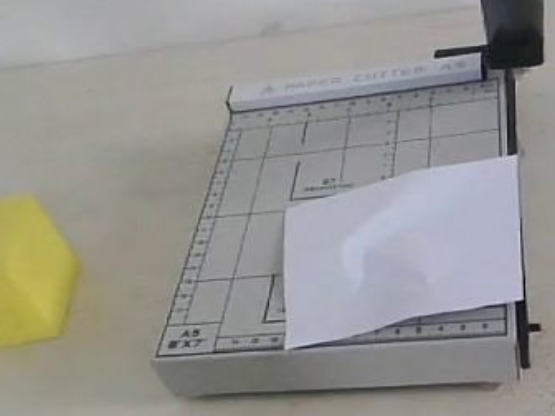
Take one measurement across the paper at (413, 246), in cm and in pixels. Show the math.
Actual span ~ 12.0 cm
Opposite edges: (284, 275), (518, 224)
Apparent span = sqrt((518 - 284)**2 + (275 - 224)**2) = 239 px
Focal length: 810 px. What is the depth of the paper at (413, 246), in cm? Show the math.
Depth = focal length * actual span / apparent span = 810 * 12.0 / 239 = 40.7 cm
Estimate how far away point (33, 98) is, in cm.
67.3
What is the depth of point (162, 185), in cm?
55.7
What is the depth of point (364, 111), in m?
0.50
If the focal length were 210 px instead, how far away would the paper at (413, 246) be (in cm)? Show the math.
Depth = focal length * actual span / apparent span = 210 * 12.0 / 239 = 10.5 cm
